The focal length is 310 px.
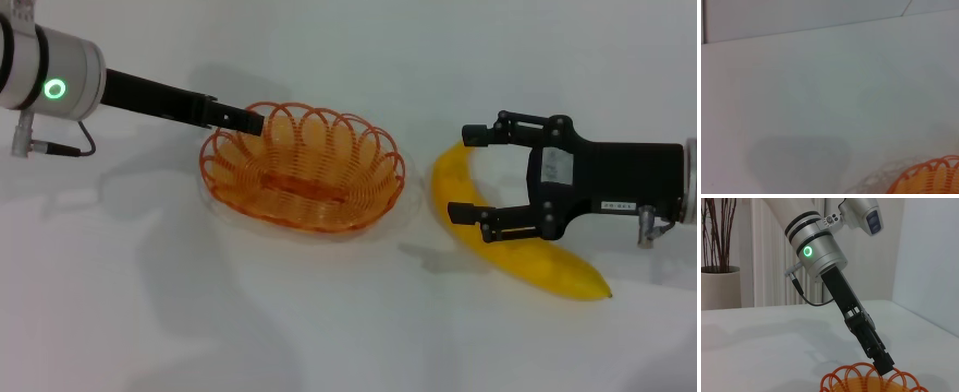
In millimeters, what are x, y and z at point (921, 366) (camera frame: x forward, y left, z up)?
(480, -141, -111)

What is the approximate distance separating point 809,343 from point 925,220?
1.293ft

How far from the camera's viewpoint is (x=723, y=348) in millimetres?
517

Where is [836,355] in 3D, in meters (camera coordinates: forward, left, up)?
(0.502, -0.010, -0.100)

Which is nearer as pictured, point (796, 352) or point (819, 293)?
point (796, 352)

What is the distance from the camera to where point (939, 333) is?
2.043 feet

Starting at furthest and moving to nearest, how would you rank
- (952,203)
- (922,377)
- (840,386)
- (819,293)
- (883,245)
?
1. (819,293)
2. (883,245)
3. (952,203)
4. (922,377)
5. (840,386)

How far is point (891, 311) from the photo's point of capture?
74.7 cm

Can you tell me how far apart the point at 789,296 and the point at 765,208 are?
0.48 m

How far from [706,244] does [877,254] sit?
171.2 cm

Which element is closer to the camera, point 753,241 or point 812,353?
point 812,353

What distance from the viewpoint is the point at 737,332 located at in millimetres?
584

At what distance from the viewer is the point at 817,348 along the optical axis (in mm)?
529

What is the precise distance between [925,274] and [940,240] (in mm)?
85

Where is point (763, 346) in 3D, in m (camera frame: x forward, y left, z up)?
(0.528, 0.114, -0.089)

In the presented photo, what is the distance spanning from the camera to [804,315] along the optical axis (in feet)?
2.29

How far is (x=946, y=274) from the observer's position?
2.109 ft

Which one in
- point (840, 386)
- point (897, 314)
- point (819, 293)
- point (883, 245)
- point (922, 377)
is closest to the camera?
point (840, 386)

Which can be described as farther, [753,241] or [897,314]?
[753,241]

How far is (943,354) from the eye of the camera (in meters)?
0.53

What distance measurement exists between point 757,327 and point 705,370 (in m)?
0.18

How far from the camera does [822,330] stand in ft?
2.01

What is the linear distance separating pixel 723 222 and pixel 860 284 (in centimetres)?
135.5
